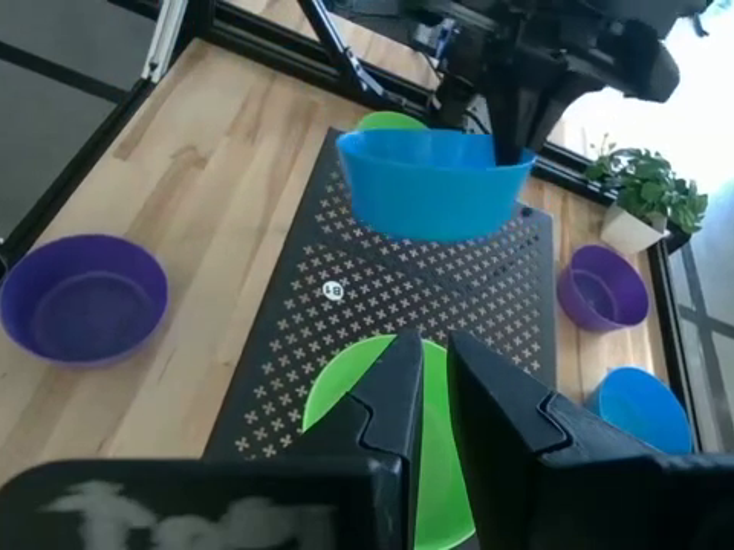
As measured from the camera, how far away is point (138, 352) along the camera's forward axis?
447mm

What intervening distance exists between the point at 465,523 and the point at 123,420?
290 mm

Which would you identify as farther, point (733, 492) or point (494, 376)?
point (494, 376)

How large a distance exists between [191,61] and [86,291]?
1.148 feet

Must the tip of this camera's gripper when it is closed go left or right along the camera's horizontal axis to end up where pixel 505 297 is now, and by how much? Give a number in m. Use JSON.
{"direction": "right", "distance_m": 0.097}

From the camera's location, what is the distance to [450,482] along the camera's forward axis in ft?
0.975

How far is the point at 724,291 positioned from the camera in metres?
2.160

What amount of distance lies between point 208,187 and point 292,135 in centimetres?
13.8

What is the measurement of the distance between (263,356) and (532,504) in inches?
10.77

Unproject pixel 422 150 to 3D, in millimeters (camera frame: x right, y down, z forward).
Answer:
(39, -85, 337)

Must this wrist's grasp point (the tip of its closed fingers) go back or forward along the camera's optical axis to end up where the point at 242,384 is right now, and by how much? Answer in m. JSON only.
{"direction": "forward", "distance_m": 0.199}

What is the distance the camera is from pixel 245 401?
0.992ft

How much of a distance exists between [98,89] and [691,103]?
3.371 m

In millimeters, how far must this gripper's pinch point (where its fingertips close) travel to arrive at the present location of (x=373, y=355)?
190

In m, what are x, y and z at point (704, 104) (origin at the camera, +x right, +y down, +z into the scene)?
(2.266, -1.145, 3.169)

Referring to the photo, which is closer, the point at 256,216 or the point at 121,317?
the point at 121,317

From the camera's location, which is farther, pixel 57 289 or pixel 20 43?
pixel 20 43

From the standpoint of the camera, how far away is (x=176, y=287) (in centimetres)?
48.8

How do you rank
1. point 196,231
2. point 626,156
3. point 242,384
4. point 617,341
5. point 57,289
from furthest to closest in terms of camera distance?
point 626,156 > point 617,341 > point 196,231 > point 57,289 > point 242,384

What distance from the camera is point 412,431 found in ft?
0.233

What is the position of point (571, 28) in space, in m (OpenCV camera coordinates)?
(0.118, -0.143, 0.279)

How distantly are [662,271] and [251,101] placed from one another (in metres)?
0.625

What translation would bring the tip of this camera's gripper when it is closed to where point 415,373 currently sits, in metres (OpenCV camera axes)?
(-0.010, -0.002, -0.025)

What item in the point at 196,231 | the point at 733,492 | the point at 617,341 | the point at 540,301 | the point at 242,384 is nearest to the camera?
the point at 733,492

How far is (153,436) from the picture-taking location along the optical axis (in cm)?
41.6

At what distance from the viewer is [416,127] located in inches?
26.63

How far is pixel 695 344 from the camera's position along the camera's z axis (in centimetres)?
192.0
